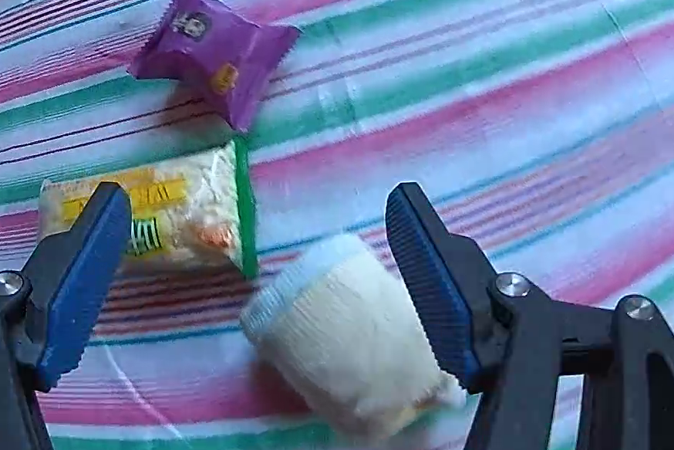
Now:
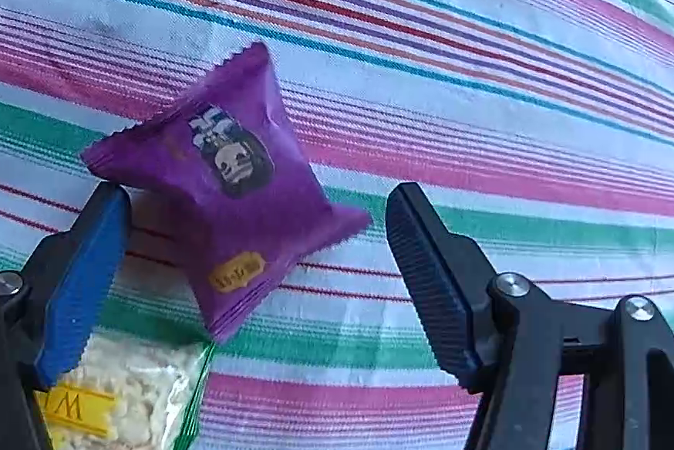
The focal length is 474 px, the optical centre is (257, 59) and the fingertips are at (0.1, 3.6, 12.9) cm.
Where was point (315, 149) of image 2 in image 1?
[260, 18]
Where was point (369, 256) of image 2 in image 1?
[317, 55]
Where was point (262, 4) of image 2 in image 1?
out of view
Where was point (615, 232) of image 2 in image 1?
out of view
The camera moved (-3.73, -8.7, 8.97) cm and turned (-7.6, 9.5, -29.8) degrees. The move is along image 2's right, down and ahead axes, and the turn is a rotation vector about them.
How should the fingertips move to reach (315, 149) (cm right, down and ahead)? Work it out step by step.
Same point in image 1: (260, 18)
Lens distortion: small
Corrected for the turn = (260, 18) rotated by (7.6, -9.5, 29.8) degrees = (221, -58)
Parallax in y = -58 - 149 = -207 px
Pixels from centre = -58 - 59 = -117 px
Depth = (focal length * move down - pixels from centre * move ahead) / parallax = (474 * (-8.7) - (-117) * 8.97) / (-207) = (-4123.8 - (-1049.49)) / (-207) = -3074.31 / (-207) = 14.9 cm
Right of the camera = (x - centre x) * depth / focal length = (315 - 257) * 14.9 / 474 = 1.8 cm
Down from the camera = (y - centre y) * depth / focal length = (149 - 59) * 14.9 / 474 = 2.8 cm
Offset = (right, down, depth) - fingertips = (1.8, 2.8, 14.9) - (0.1, 3.6, 12.9) = (1.7, -0.8, 2.0) cm
Would the fingertips close on that exact spot? no
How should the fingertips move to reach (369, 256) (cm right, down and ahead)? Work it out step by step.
Same point in image 1: (317, 55)
Lens distortion: noticeable, but triangulation still works here
Corrected for the turn = (317, 55) rotated by (7.6, -9.5, 29.8) degrees = (252, 5)
Parallax in y = 5 - 256 = -251 px
Pixels from centre = 5 - 59 = -54 px
Depth = (focal length * move down - pixels from centre * move ahead) / parallax = (474 * (-8.7) - (-54) * 8.97) / (-251) = (-4123.8 - (-484.38)) / (-251) = -3639.42 / (-251) = 14.5 cm
Right of the camera ≈ 3.7 cm
Down from the camera ≈ 6.5 cm
Offset = (right, down, depth) - fingertips = (3.7, 6.5, 14.5) - (0.1, 3.6, 12.9) = (3.6, 2.9, 1.6) cm
Would the fingertips close on that exact spot? no
